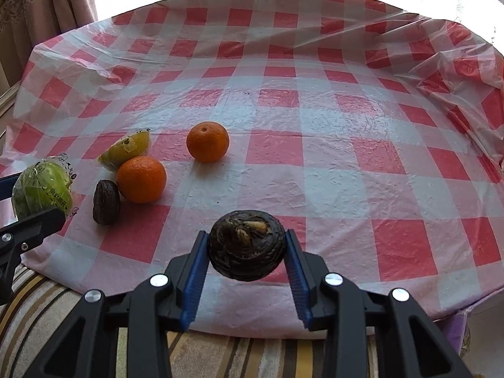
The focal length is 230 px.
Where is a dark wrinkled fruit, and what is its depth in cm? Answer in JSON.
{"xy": [247, 240], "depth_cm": 10.4}
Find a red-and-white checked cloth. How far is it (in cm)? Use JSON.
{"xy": [371, 119], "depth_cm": 26.5}
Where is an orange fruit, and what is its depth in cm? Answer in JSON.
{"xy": [141, 175], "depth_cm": 17.4}
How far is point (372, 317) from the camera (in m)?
0.063
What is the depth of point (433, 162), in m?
0.206
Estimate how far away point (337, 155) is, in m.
0.221
